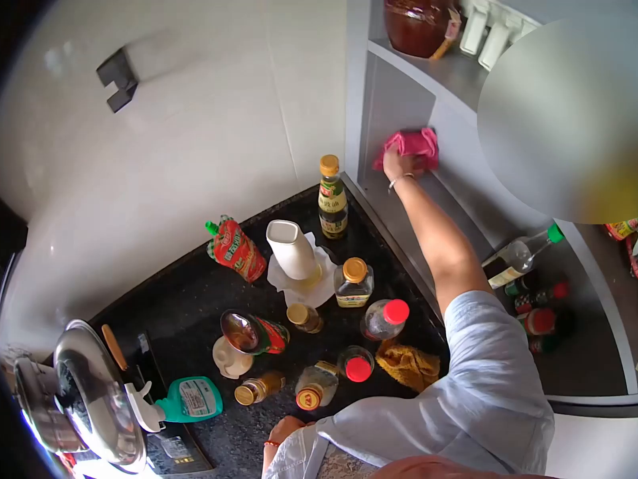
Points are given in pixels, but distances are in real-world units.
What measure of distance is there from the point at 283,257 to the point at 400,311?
20.6cm

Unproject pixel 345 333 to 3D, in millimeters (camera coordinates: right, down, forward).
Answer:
(56, 212, 527)

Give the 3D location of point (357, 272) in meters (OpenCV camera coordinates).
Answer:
(0.052, 0.044, 0.329)

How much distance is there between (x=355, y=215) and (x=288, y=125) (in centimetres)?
27.4

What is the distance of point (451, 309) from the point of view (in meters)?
0.273

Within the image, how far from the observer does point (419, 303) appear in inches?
18.90

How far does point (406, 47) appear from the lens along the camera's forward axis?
0.744 feet

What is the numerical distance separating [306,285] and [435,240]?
1.012ft

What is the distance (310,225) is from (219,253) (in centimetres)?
23.8

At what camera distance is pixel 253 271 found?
56.6 centimetres

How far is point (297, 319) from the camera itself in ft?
1.150

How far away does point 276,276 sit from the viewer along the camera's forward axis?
22.60 inches

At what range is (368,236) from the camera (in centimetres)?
56.8

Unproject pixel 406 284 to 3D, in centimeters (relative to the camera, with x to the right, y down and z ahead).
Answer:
(18.8, 9.9, 50.6)

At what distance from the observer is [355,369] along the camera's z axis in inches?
12.28

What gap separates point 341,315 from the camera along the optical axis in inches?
21.07

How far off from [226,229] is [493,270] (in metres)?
0.554
